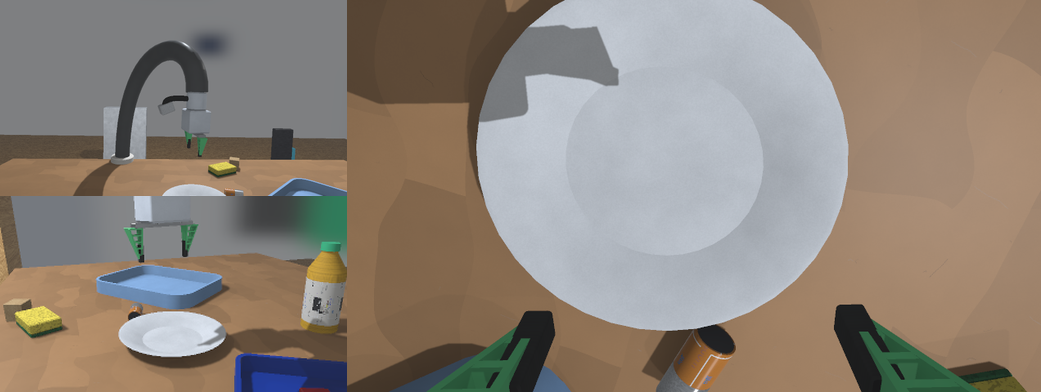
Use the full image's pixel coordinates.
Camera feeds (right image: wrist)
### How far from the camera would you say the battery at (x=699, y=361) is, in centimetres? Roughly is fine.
27 cm or so.

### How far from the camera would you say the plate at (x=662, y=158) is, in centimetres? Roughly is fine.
25 cm or so.

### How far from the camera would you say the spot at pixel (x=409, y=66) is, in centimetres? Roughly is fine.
23 cm or so.

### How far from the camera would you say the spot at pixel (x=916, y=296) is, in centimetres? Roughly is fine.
28 cm or so.

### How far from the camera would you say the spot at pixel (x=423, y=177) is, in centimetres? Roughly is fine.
25 cm or so.

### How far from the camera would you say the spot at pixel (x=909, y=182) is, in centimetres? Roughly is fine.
25 cm or so.

